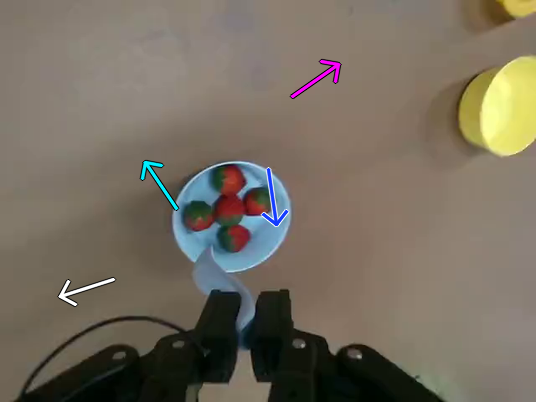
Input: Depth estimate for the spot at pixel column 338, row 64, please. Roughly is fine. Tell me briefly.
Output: Maybe 0.36 m.
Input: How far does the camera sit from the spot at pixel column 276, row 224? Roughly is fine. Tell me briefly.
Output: Estimated at 0.36 m.
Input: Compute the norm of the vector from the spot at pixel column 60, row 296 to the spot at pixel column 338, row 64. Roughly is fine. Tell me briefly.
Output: Looks like 0.40 m.
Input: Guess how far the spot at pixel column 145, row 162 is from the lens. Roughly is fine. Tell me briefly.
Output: The depth is 0.33 m.
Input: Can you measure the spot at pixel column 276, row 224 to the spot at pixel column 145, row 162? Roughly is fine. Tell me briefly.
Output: Just about 0.15 m.
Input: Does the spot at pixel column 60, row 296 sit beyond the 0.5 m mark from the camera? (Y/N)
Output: N
